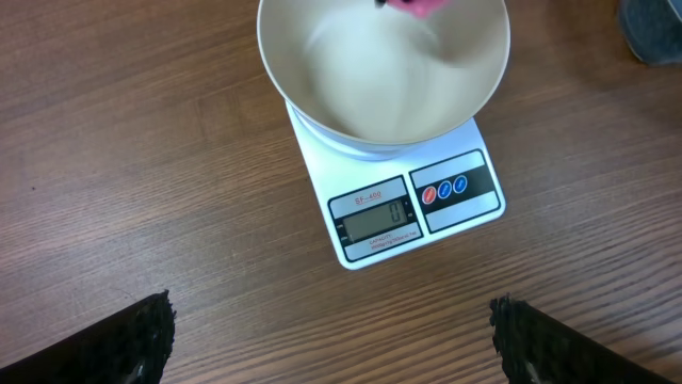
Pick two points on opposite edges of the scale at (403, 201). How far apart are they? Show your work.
True size ≈ 15.0 cm
Edges: (314, 189), (479, 134)
Apparent size = √((479 - 314)² + (189 - 134)²) = 174 px
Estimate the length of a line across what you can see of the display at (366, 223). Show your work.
True size ≈ 5.1 cm
Edges: (346, 231), (403, 210)
Apparent size = √((403 - 346)² + (231 - 210)²) = 61 px
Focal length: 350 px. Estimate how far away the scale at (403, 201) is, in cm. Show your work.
Depth = focal length × true size / apparent size = 350 × 15.0 / 174 = 30.2 cm
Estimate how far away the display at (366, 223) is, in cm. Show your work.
Depth = focal length × true size / apparent size = 350 × 5.1 / 61 = 29.3 cm
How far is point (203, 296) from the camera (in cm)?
29.3
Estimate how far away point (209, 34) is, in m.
0.335
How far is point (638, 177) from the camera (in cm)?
32.2
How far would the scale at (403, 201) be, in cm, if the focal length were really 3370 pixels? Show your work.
Depth = focal length × true size / apparent size = 3370 × 15.0 / 174 = 290.5 cm
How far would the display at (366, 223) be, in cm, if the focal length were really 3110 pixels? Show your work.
Depth = focal length × true size / apparent size = 3110 × 5.1 / 61 = 260.0 cm
